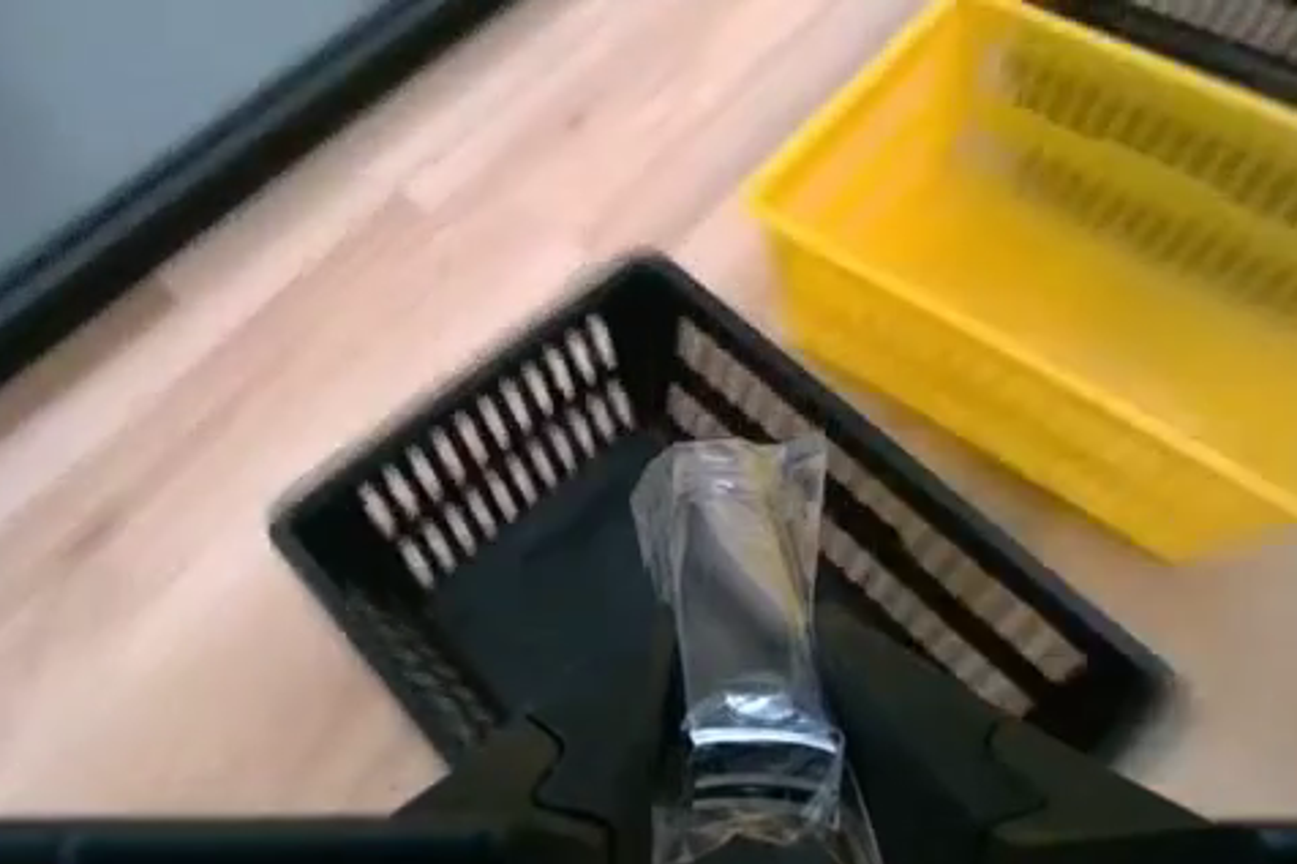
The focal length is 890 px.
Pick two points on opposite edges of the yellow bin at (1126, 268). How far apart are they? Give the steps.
Actual size: about 11.4 cm
Opposite edges: (1025, 476), (1188, 69)
Size in pixels = sqrt((1188 - 1025)^2 + (476 - 69)^2) = 438 px
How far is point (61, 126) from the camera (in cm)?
29.7
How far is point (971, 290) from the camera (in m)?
0.263
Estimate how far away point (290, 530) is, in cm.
18.1
